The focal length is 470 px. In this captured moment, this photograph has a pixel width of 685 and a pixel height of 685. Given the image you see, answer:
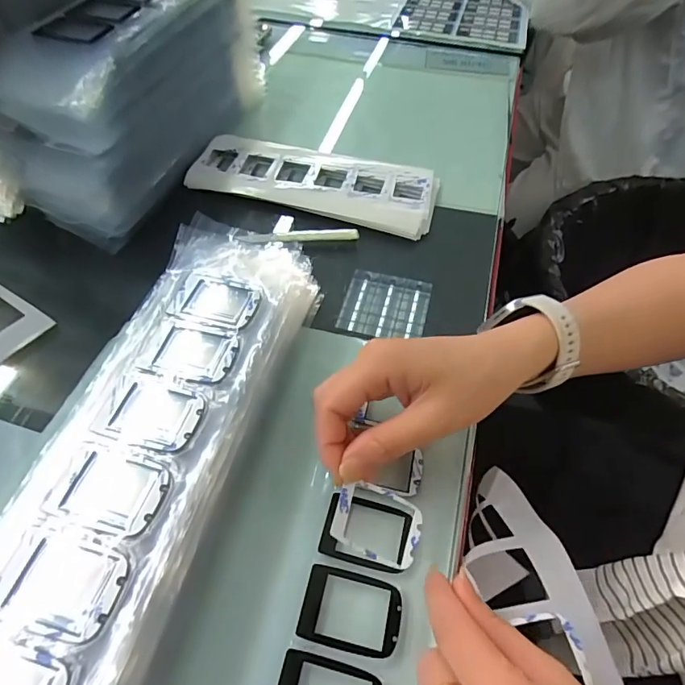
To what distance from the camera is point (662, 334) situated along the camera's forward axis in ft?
1.09

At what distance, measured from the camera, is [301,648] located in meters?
0.24

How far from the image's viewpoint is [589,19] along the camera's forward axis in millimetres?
740

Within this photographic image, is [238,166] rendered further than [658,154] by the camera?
No

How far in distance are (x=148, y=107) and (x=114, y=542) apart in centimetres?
36.1

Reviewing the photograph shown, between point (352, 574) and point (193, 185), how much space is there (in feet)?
1.22

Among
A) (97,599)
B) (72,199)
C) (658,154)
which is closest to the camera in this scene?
(97,599)

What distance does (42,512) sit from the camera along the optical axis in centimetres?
21.4

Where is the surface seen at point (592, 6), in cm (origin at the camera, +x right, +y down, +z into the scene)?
(39.0, -52.3, 73.0)

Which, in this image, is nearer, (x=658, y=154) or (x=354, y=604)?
(x=354, y=604)

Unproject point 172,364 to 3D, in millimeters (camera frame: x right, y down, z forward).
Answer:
(-96, 12, 263)

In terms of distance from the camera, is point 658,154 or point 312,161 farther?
point 658,154

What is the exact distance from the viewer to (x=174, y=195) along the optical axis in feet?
1.50

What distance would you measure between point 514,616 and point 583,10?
0.88 m

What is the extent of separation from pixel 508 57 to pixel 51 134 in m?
0.61

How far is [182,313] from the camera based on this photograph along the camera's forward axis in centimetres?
28.6

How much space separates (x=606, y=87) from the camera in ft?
3.04

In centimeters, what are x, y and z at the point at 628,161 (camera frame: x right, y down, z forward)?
(61.6, -39.0, 101.2)

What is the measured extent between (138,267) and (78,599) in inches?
14.09

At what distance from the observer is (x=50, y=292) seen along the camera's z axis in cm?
47.7

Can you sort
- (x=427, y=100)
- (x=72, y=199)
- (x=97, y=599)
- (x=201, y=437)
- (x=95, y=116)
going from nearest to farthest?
1. (x=97, y=599)
2. (x=201, y=437)
3. (x=95, y=116)
4. (x=72, y=199)
5. (x=427, y=100)

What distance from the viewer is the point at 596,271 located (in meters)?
0.93
